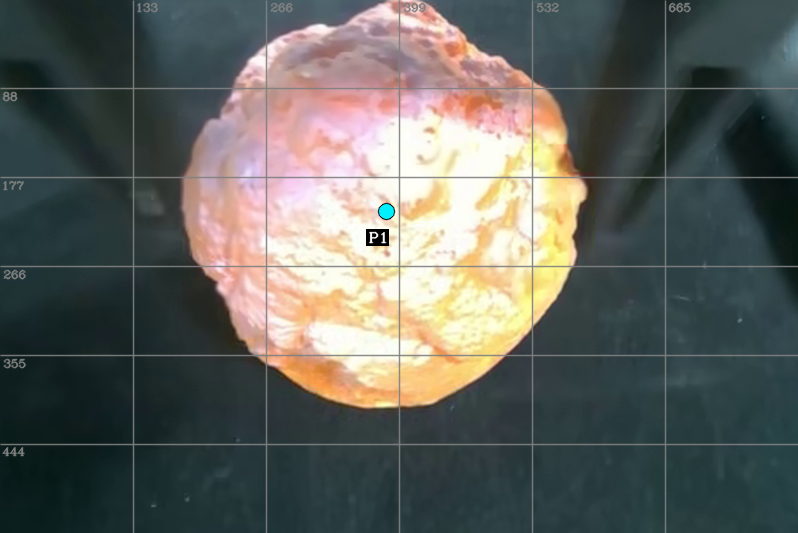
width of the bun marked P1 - 0.07 m
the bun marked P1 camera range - 0.09 m
